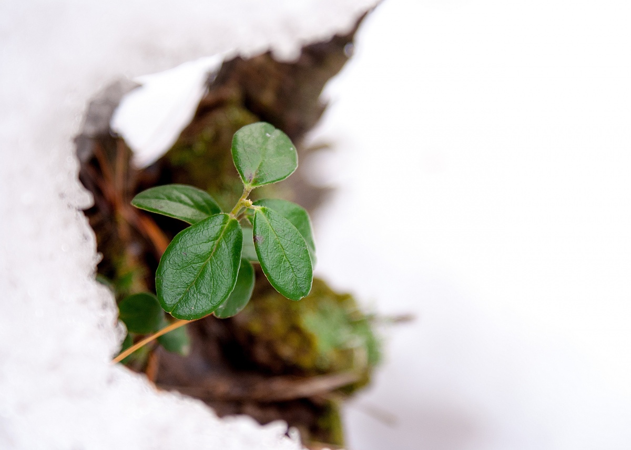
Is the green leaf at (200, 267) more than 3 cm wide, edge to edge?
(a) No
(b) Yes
a
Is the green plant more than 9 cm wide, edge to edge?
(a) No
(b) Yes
a
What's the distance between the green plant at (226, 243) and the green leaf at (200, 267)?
0.8 cm
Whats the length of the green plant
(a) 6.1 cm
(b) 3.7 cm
a
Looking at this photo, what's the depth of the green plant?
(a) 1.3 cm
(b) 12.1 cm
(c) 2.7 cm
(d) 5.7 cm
b
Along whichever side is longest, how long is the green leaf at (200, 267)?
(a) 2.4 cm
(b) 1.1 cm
a
